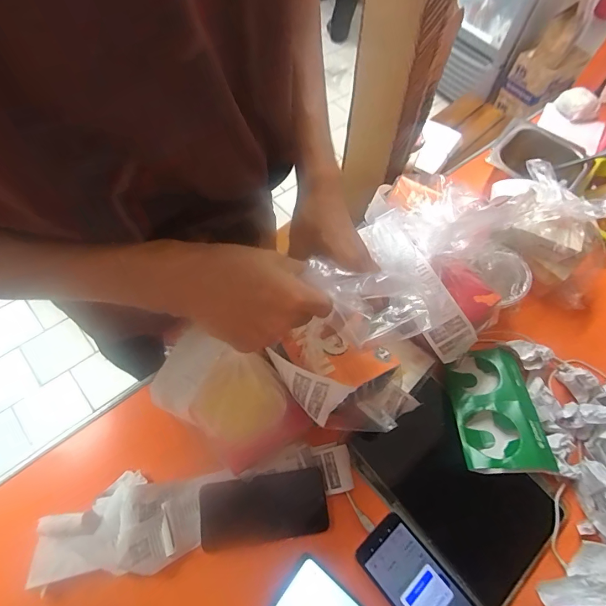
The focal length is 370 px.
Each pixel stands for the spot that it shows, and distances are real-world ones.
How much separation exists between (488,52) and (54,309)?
225.4 centimetres

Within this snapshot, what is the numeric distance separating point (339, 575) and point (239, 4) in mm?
565

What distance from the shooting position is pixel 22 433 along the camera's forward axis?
1.164m

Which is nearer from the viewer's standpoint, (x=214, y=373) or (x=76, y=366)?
(x=214, y=373)

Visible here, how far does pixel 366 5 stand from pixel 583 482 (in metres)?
0.757

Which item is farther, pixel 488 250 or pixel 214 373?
pixel 488 250

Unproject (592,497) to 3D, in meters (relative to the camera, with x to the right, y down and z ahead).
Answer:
(0.375, 0.252, 0.476)

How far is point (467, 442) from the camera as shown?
0.490 metres

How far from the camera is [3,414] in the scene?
118.4 cm

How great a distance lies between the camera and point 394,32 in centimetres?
57.0

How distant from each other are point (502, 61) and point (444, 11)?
62.20 inches

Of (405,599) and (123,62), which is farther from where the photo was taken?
(405,599)

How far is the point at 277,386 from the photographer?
39.3cm

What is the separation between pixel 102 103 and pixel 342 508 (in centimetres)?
49.6

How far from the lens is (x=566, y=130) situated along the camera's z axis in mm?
870

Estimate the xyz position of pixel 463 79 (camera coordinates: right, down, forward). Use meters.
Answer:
(0.811, -1.133, 1.857)

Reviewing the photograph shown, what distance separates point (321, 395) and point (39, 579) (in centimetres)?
37.2

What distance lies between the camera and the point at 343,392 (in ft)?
1.192

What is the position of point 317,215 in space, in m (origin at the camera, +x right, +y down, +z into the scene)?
(0.014, -0.086, 0.358)

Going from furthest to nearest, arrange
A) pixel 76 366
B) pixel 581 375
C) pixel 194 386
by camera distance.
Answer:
pixel 76 366
pixel 581 375
pixel 194 386

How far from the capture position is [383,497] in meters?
0.485

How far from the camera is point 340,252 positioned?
346mm

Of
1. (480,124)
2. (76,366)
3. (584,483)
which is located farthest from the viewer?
(480,124)
